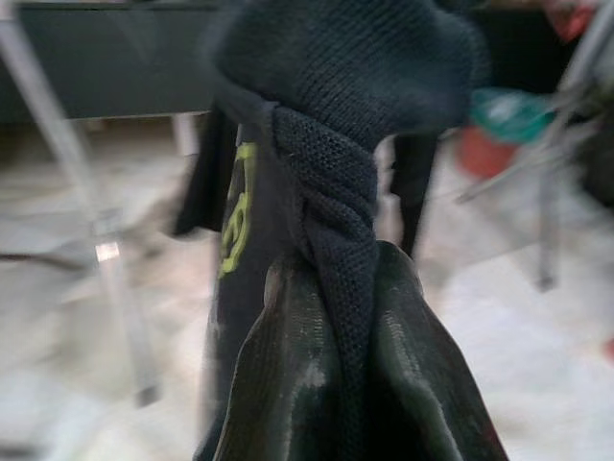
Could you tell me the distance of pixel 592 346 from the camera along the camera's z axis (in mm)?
947

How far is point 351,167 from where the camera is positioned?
69mm

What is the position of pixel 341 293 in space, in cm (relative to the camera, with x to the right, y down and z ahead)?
(0.5, 1.0, 6.4)

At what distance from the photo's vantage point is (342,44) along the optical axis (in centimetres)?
7.0

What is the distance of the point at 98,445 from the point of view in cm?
75.6

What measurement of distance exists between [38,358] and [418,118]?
103.3cm

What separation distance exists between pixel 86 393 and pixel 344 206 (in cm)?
94.4

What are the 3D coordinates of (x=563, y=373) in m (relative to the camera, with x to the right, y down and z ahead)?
(0.586, 0.330, 0.894)

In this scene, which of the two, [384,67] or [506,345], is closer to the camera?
[384,67]

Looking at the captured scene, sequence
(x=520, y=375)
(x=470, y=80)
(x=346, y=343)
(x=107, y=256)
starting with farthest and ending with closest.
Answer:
(x=520, y=375)
(x=107, y=256)
(x=470, y=80)
(x=346, y=343)

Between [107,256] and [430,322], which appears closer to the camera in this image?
[430,322]

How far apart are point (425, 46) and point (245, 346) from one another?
0.064 metres

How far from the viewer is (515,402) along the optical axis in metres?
0.841

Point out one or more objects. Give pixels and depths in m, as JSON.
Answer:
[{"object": "black cloth", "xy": [330, 144], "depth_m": 0.068}]

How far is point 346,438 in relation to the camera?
0.061 m

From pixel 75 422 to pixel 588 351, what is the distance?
45.83 inches

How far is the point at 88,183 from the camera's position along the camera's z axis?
706mm

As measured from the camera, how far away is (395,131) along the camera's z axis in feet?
0.244
